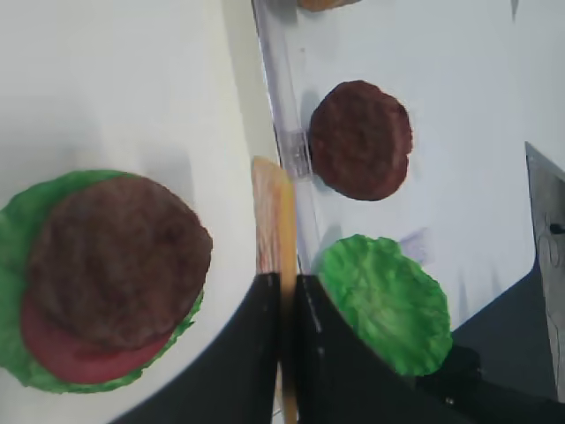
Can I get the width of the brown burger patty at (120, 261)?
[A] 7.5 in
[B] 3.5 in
B
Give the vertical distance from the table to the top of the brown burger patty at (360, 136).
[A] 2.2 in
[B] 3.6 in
B
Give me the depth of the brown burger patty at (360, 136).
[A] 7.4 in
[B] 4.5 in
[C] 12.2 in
C
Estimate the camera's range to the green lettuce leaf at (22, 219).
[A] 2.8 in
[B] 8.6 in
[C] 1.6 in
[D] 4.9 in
B
